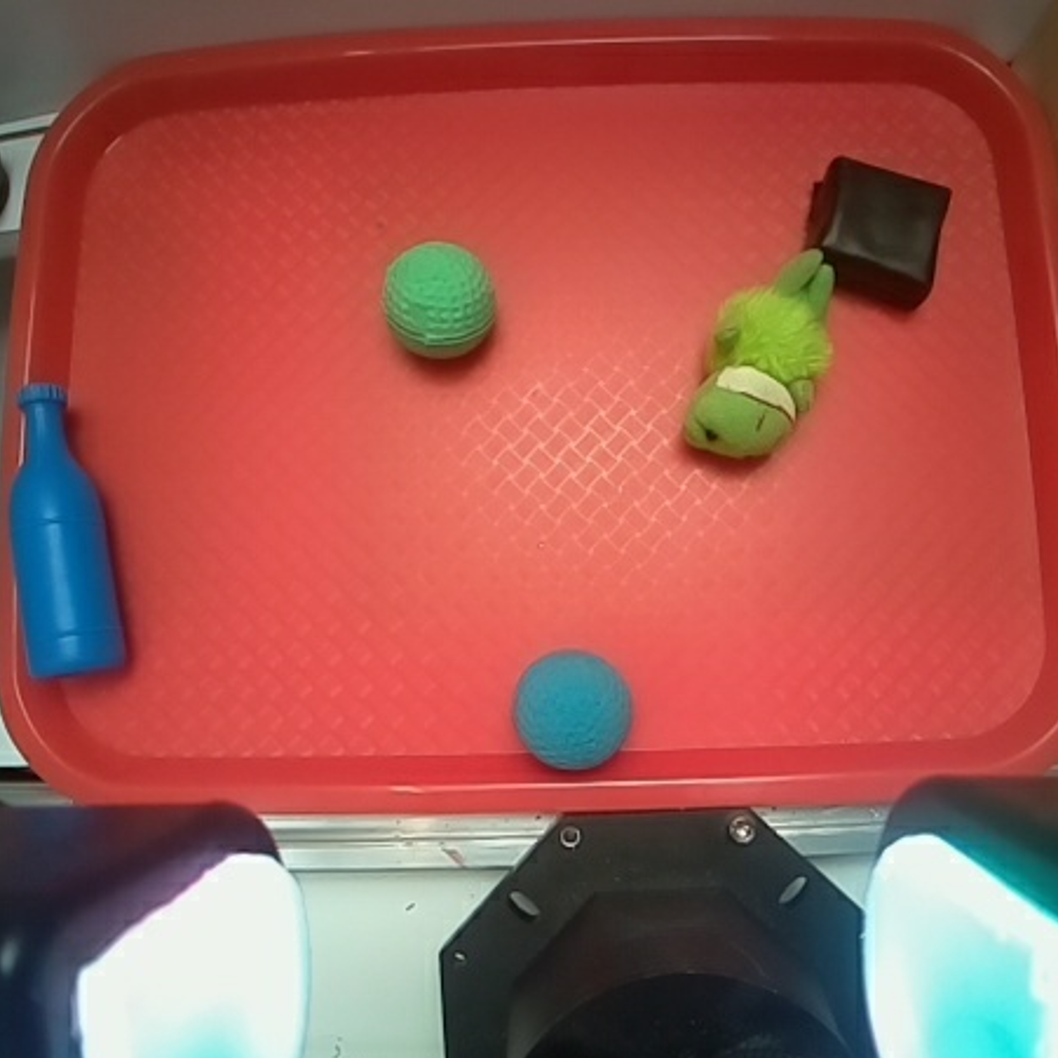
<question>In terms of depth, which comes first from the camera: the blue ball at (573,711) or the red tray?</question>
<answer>The blue ball</answer>
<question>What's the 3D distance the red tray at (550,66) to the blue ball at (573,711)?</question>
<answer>~0.264 m</answer>
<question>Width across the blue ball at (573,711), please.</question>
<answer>~0.040 m</answer>
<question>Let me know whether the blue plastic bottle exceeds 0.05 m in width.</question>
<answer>No</answer>
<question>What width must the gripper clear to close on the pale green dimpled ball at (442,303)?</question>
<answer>~0.041 m</answer>
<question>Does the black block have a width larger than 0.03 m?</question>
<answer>Yes</answer>
